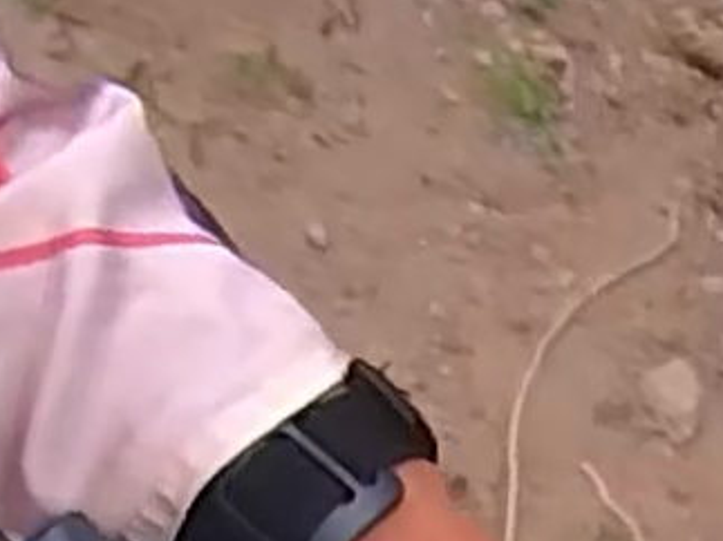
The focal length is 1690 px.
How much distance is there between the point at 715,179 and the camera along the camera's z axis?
1.25 m

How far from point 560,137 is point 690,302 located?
0.18 m

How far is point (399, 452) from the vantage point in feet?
1.22

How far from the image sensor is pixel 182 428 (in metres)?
0.36

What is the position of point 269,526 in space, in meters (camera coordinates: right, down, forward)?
(-0.019, 0.054, 0.357)

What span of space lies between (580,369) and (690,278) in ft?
0.38

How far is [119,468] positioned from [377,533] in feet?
0.19

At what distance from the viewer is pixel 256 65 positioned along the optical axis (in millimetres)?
1357

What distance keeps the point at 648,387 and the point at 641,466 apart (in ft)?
0.19

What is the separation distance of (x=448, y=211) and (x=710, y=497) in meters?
0.31

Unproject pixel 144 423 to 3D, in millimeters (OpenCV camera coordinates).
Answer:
(-46, 33, 367)

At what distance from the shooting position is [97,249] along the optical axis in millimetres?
373

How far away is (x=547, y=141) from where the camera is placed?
1269mm

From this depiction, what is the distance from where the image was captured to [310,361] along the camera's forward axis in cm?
37.9

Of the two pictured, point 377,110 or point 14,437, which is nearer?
point 14,437

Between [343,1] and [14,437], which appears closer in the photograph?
[14,437]

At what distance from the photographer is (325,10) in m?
1.39

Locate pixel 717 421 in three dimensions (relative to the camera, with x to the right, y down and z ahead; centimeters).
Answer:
(23.4, 9.9, 109.6)

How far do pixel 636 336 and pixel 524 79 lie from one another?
262 millimetres

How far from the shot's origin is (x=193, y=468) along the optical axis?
14.38 inches
